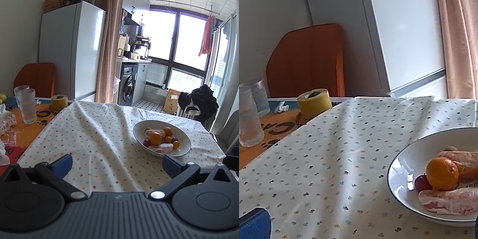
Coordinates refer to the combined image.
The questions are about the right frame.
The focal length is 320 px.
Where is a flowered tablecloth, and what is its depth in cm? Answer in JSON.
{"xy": [345, 152], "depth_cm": 55.0}
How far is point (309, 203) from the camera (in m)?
0.455
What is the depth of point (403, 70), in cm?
127.5
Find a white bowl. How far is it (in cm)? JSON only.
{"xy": [401, 169], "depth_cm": 43.7}
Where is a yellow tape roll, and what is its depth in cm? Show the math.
Pixel: (314, 101)
Endpoints: (299, 108), (330, 98)
Size in the image = √((330 - 299)² + (108 - 98)²) = 33 px
True size ≈ 8.0 cm
Depth = focal length · true size / size in the image = 320 · 8.0 / 33 = 77.6 cm
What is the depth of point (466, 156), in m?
0.421
